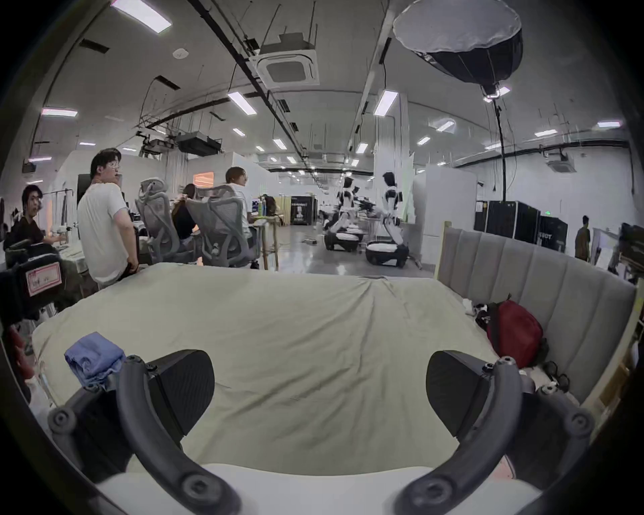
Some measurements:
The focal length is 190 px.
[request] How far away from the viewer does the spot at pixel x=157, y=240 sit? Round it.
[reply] 125 cm
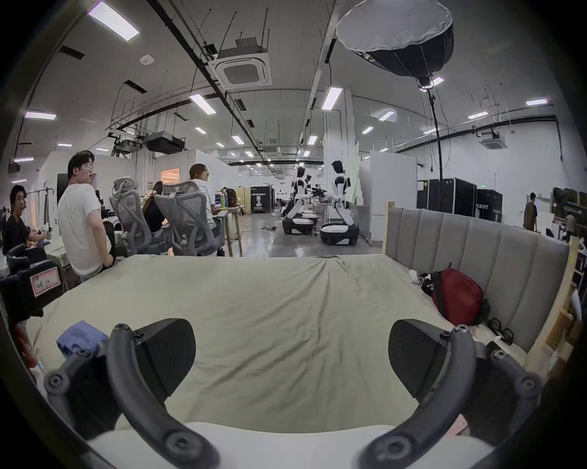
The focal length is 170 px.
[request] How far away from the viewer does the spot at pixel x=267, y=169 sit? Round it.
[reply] 731 cm
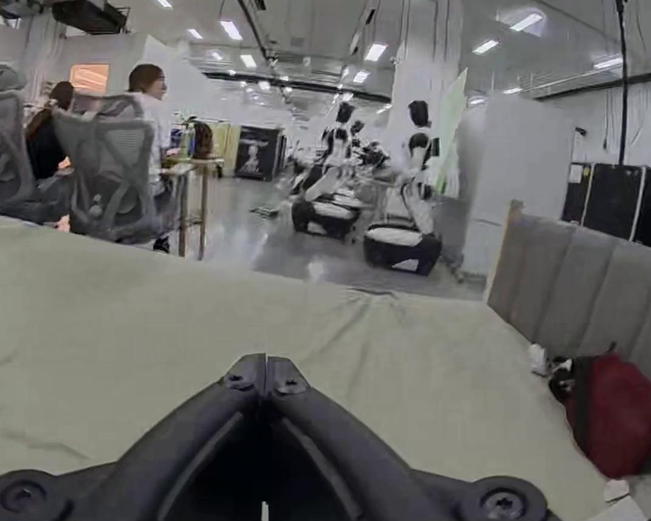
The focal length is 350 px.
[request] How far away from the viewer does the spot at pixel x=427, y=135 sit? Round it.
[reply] 281 cm
